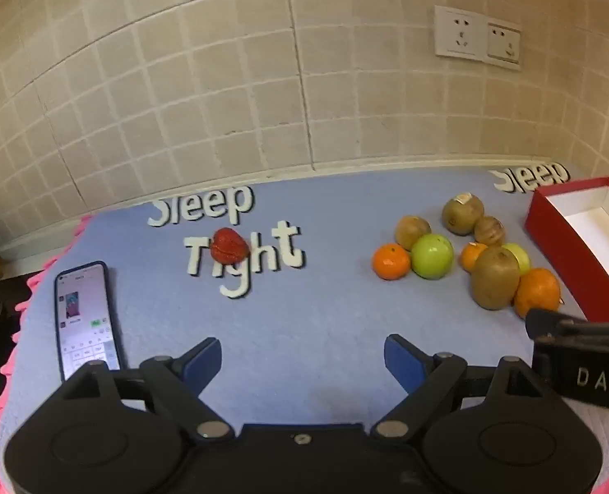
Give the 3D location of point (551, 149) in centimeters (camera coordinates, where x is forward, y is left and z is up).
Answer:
(46.0, -51.1, 21.4)

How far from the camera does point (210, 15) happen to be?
323 mm

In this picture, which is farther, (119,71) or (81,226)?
(81,226)

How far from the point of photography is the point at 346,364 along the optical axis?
0.851ft

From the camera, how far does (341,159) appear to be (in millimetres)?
488

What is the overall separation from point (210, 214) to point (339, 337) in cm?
27.9

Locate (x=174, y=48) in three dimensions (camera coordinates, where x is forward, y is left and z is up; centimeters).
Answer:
(34.8, 18.6, 29.1)

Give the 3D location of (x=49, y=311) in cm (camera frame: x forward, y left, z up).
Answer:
(28.7, 32.9, -7.7)

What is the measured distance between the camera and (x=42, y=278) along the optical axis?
33.1 centimetres

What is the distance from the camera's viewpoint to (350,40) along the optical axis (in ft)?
1.184

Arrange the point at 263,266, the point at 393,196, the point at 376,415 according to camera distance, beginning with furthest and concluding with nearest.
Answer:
1. the point at 393,196
2. the point at 263,266
3. the point at 376,415

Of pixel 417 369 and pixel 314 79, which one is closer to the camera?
pixel 417 369

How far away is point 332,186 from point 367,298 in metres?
0.215

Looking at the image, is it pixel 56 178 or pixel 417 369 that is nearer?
pixel 417 369

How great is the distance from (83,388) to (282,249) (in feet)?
1.053

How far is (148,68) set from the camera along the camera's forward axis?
14.21 inches

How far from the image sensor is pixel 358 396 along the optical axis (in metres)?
0.235

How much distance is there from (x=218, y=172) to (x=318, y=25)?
28.4cm

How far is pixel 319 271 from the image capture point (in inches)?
13.82

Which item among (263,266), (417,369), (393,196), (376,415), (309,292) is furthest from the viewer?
(393,196)

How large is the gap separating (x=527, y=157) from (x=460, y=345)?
0.462 m

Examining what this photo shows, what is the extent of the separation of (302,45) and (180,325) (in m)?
0.394

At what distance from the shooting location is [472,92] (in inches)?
15.97
